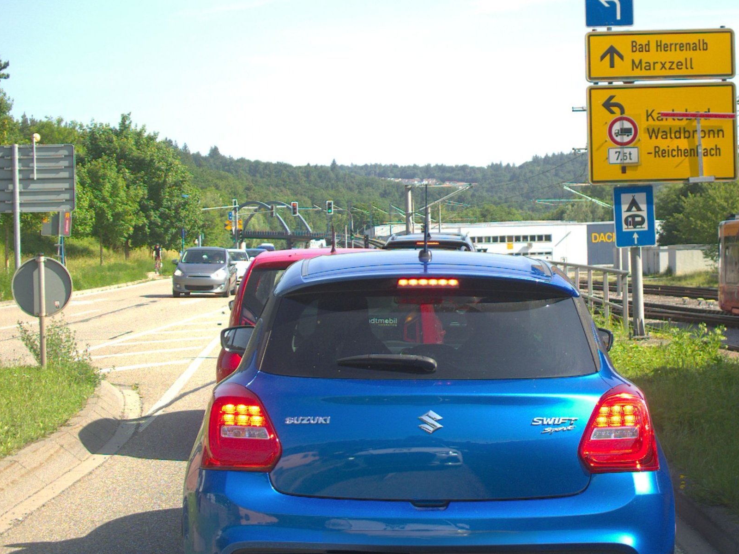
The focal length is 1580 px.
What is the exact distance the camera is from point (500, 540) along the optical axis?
5197 mm

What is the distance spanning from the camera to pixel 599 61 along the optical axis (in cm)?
1922

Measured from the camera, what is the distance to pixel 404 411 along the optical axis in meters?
5.28

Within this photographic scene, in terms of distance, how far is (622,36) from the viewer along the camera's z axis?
62.8ft

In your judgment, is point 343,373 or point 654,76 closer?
point 343,373

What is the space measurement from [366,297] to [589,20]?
1421 cm

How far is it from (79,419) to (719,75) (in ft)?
33.3

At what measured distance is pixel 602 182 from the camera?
19.0 meters

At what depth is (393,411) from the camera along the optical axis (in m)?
5.25

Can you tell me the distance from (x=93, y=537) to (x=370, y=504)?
3403mm

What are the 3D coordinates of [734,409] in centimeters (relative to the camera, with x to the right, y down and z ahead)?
(261, 94, 1133)

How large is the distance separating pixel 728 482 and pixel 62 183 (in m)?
53.4

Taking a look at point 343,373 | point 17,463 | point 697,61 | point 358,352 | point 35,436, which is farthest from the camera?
point 697,61

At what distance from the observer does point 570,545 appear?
5.21 meters

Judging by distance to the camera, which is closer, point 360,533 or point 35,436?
point 360,533

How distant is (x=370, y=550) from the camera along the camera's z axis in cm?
523

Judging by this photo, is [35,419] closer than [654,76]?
Yes

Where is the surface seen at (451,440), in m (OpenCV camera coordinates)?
(0.27, 0.54, 5.25)

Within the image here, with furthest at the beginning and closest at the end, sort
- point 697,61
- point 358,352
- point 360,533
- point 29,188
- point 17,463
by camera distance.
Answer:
point 29,188 > point 697,61 > point 17,463 > point 358,352 > point 360,533

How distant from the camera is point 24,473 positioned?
9.66m

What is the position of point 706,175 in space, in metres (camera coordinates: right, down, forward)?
(4.07, -1.22, 19.12)

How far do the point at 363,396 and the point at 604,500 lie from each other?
2.85 feet

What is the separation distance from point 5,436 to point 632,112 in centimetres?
1054
